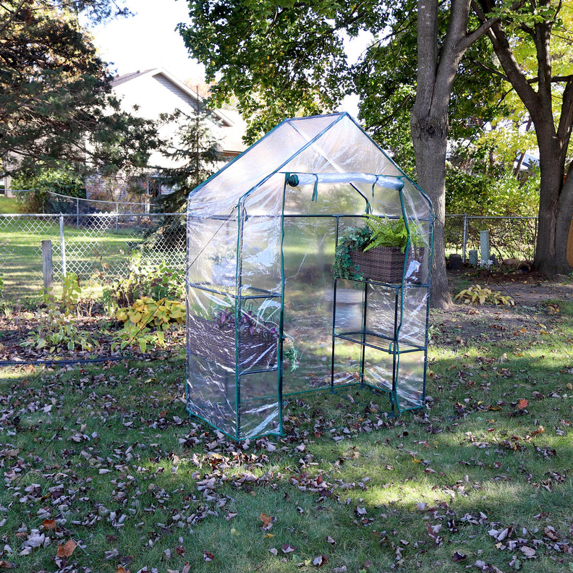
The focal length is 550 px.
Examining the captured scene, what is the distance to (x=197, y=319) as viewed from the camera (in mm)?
5148

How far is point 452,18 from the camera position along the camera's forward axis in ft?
30.2

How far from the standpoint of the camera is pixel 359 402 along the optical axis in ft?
18.4

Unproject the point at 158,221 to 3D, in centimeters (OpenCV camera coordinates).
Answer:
(-318, -160, 1363)

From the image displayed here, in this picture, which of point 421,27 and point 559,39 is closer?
point 421,27

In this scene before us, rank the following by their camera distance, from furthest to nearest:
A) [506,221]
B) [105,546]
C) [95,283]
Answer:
[506,221] → [95,283] → [105,546]

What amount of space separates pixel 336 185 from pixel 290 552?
3475 mm

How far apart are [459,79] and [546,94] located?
195cm

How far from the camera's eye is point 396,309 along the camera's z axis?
5.26m

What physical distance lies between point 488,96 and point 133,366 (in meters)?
11.0

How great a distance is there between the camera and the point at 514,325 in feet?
27.9

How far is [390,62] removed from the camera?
1276 cm

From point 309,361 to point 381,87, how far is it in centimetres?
979

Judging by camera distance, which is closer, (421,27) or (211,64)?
(421,27)

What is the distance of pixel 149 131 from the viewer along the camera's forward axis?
1237cm

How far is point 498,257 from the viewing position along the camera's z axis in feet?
47.9

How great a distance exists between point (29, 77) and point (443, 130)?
8.23 metres

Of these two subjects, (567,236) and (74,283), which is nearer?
(74,283)

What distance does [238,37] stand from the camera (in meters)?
11.7

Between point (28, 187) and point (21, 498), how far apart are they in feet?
67.2

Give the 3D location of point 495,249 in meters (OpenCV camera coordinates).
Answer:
(5.56, -0.99, 14.65)

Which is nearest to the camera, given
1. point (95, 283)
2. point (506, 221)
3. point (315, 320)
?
point (315, 320)

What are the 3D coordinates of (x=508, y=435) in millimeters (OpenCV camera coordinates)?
(1903, 1282, 4735)
